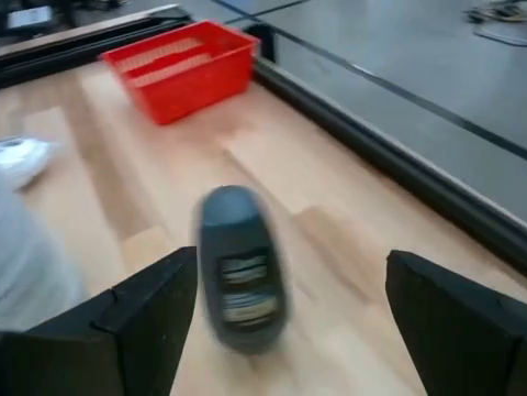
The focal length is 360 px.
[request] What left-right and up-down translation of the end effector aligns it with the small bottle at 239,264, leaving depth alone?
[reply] Left by 0.019 m and down by 0.026 m.
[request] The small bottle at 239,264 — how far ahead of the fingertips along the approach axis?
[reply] ~0.040 m.
